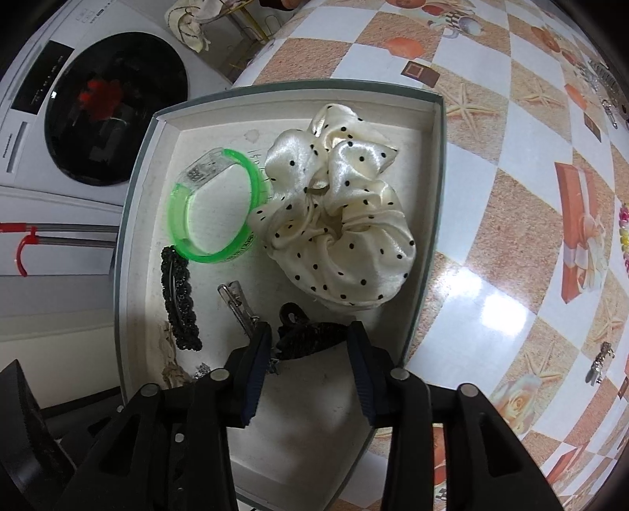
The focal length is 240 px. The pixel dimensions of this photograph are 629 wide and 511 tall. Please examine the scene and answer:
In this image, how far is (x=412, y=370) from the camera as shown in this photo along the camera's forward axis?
12.0 centimetres

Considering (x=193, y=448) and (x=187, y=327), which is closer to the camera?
(x=193, y=448)

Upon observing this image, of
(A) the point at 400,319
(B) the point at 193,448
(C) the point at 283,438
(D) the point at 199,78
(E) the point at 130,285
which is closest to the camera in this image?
(B) the point at 193,448

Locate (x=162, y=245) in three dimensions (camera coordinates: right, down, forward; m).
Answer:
(-0.122, -0.019, 0.176)

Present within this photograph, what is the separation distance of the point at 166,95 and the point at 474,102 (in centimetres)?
82.7

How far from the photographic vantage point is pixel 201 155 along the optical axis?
0.163m

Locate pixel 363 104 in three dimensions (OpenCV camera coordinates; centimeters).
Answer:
(3.0, -8.9, 10.8)

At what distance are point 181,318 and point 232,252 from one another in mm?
73

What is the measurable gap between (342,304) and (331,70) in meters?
0.162

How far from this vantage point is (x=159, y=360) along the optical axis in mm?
182

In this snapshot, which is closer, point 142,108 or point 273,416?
point 273,416

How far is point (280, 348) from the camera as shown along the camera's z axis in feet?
0.395

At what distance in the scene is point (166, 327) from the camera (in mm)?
173

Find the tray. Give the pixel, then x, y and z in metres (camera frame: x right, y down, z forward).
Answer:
(429,236), at (0.049, -0.013, 0.089)

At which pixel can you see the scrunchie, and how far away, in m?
(338, 232), 0.108 m

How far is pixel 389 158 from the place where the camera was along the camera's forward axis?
95 millimetres

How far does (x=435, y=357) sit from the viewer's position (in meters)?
0.116

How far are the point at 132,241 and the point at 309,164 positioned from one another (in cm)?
16.5

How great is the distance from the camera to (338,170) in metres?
0.093
